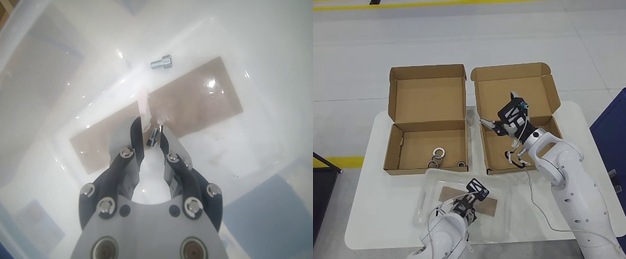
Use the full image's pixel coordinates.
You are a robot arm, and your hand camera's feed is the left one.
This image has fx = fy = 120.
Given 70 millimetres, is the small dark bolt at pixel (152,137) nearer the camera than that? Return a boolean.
False
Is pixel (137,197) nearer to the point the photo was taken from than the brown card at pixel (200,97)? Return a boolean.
False
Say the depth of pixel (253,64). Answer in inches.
I'd say 4.3 inches.
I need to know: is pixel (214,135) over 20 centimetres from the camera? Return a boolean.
False
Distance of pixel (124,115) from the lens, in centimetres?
Roughly 14.7 centimetres.
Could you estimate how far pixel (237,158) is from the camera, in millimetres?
I'd say 128 millimetres.
